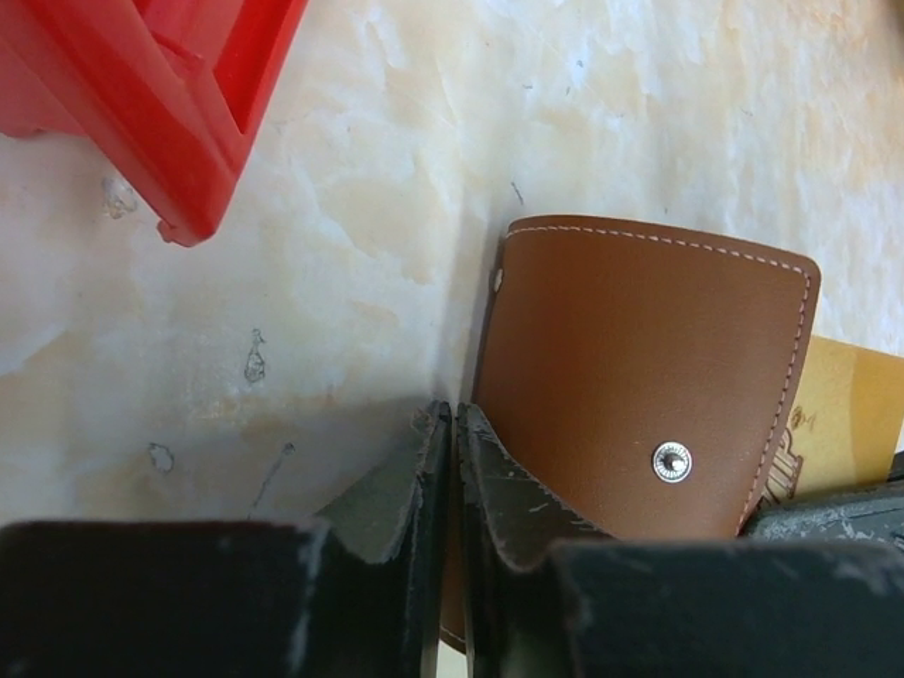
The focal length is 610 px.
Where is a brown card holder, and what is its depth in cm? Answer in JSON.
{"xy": [651, 318], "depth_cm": 13.5}
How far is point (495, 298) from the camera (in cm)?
16.8
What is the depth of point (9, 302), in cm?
9.6
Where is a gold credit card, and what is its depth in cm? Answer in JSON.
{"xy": [835, 452], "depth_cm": 14.3}
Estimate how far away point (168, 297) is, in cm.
11.2
